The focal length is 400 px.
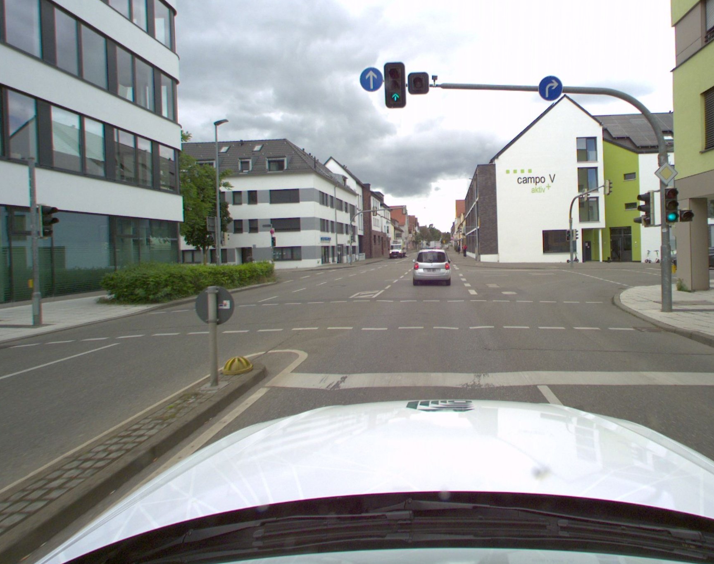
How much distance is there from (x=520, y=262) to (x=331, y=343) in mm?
31941

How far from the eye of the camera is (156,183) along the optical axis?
21448 mm

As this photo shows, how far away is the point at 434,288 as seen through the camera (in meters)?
15.9

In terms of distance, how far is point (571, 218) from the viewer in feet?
115

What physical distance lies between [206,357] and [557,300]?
9.44 meters

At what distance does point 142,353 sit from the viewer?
300 inches

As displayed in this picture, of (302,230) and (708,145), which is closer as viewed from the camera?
(708,145)

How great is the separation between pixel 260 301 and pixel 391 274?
12068 mm

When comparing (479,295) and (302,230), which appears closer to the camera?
(479,295)

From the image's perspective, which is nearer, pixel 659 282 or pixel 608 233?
pixel 659 282

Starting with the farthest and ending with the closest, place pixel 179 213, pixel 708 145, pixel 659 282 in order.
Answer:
pixel 179 213, pixel 659 282, pixel 708 145

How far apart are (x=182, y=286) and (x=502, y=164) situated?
1200 inches

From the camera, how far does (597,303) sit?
10.5 meters

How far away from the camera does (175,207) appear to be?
2263 centimetres

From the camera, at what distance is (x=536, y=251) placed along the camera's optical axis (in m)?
36.3

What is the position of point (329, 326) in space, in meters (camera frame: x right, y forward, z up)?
(-0.51, 8.65, -0.89)

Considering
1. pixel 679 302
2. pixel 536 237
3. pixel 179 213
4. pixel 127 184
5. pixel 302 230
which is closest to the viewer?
pixel 679 302

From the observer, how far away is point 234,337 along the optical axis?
8.40 meters

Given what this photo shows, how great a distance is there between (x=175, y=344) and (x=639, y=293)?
13.0 meters

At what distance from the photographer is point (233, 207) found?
41414mm

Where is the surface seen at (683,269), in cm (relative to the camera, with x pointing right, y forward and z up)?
(1159, 1239, 37)

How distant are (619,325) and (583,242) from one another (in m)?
32.7

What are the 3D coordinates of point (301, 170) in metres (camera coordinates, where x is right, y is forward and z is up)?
(-5.11, 39.64, 10.70)
